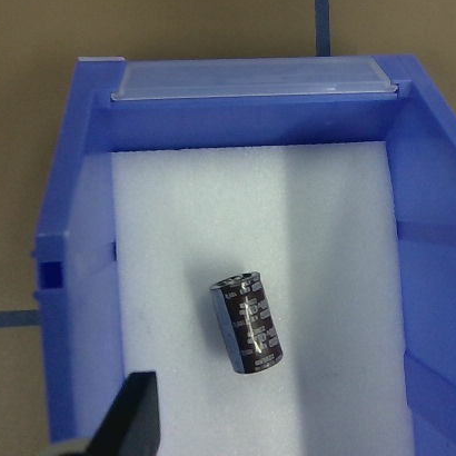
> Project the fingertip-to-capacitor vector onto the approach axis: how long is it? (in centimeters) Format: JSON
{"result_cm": 12.5}
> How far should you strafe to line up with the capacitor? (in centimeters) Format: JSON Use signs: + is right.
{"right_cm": -3.0}
